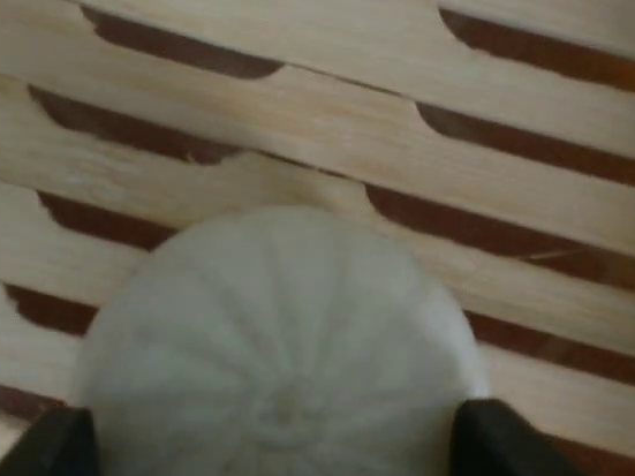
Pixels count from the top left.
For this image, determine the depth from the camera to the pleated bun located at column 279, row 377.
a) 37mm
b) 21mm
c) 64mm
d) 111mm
d
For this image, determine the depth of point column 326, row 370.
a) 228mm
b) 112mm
b
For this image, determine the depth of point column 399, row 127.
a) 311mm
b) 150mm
b
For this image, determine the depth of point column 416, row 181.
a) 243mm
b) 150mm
b
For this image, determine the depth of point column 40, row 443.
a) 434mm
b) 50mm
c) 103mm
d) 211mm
c
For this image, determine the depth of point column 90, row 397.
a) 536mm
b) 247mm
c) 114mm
c
